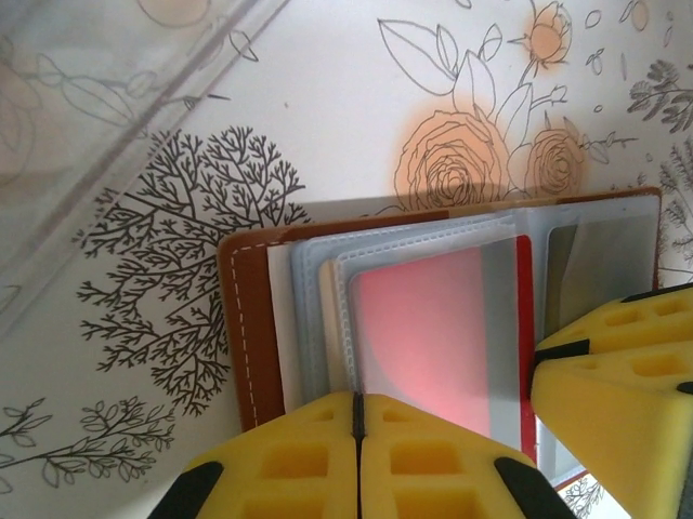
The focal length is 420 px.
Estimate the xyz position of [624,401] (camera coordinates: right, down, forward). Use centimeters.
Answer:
(6.0, 3.1, 9.2)

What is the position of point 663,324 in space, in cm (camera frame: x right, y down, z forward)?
(8.3, 1.7, 11.0)

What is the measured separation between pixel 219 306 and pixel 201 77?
4.6 centimetres

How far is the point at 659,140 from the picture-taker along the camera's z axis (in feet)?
0.517

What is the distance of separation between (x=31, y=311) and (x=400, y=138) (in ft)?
0.279

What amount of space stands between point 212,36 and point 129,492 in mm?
93

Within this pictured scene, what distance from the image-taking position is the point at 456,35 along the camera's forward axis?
0.109 metres

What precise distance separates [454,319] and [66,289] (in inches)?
3.27

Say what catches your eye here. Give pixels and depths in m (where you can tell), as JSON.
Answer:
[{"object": "clear sleeve", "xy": [433, 271]}, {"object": "red card", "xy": [422, 325], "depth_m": 0.100}]

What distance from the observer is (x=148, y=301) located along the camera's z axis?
0.083 metres

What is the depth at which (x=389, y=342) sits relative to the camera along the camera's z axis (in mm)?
96

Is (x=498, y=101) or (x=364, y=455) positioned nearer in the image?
(x=364, y=455)

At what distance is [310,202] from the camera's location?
0.314ft

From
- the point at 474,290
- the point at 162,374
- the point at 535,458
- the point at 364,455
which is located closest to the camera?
the point at 364,455

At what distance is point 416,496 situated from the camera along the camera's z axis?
5.7cm

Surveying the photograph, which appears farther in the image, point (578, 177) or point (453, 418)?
point (578, 177)

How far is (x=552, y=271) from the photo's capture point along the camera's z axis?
0.122 metres

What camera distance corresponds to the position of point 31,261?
73mm
